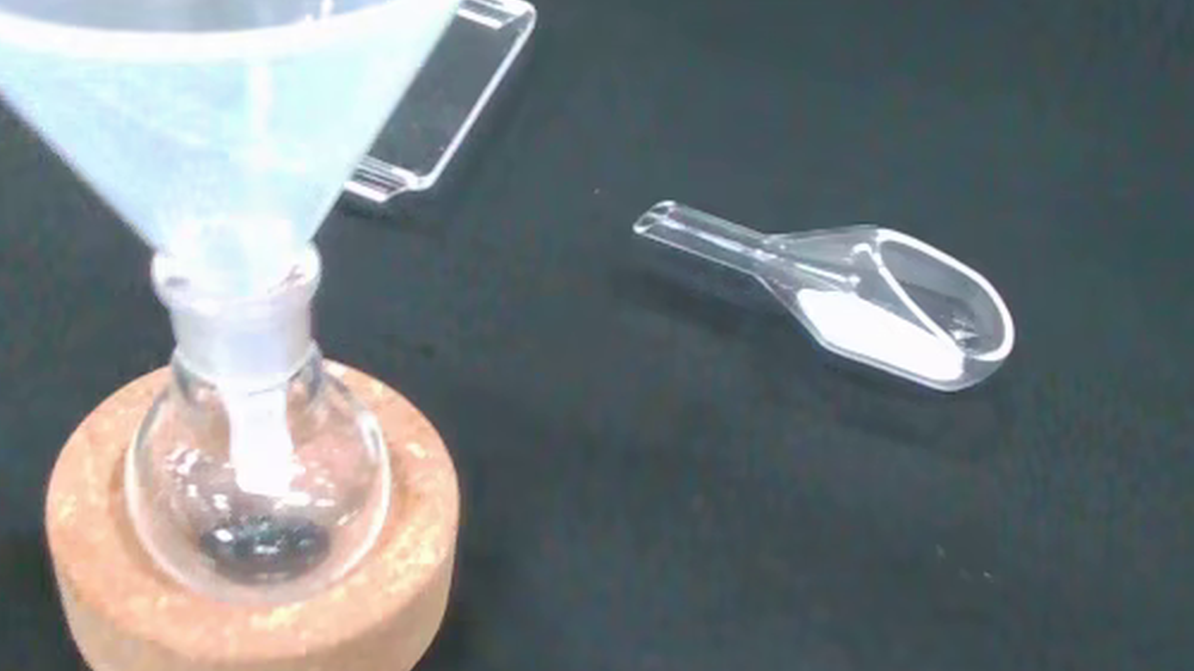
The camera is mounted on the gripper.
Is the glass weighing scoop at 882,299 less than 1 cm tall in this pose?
no
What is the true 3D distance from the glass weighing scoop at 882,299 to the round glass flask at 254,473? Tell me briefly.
~18.2 cm
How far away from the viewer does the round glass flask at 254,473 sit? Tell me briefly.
Close to 27.6 cm.
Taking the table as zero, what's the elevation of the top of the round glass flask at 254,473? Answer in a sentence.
Its top is 8.9 cm up.
